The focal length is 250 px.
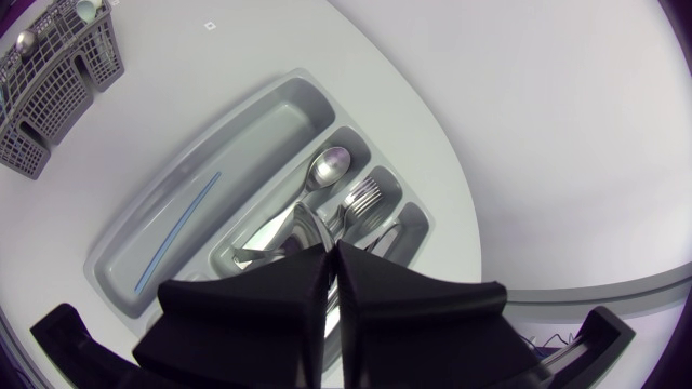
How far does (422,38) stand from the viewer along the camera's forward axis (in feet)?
1.299

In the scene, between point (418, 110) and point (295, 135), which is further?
point (418, 110)

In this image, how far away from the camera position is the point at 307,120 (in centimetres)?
32.9

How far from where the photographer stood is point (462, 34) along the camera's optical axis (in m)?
0.339

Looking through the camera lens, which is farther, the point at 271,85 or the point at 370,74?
the point at 370,74

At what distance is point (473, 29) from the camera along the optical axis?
1.051 feet

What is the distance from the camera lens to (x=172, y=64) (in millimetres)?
258

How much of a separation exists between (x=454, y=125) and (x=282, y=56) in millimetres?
380

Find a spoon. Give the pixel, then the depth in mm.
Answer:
[328,168], 309 mm

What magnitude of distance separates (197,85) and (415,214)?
349mm

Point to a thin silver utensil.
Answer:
(310, 222)

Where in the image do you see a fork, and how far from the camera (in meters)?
(362,200), 0.330 meters

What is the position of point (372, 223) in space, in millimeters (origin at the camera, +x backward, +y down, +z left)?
(-312, 53, -47)

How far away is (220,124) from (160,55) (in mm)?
184

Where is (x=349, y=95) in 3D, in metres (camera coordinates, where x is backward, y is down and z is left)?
(-0.385, -0.142, -0.023)

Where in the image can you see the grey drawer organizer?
(254, 129)

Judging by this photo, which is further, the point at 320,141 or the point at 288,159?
the point at 288,159

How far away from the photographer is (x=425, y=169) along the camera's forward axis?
0.430 metres

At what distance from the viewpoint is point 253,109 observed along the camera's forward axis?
0.261m

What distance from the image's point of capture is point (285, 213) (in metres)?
0.291

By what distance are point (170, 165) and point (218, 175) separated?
0.070 m
